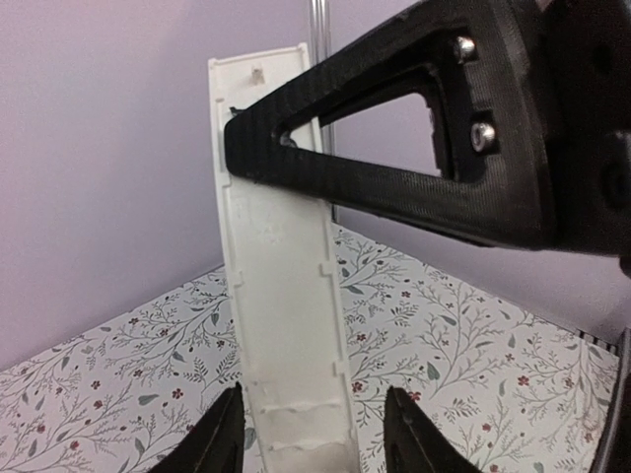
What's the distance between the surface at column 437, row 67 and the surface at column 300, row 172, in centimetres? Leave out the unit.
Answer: 4.5
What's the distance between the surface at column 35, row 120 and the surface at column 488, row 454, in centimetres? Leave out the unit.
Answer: 74.9
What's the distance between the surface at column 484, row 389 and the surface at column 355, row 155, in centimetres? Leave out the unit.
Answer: 55.1
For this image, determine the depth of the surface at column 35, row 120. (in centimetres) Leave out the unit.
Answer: 36.3
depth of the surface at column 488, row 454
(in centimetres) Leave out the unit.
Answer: 29.2
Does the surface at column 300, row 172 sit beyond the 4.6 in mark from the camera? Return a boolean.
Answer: False
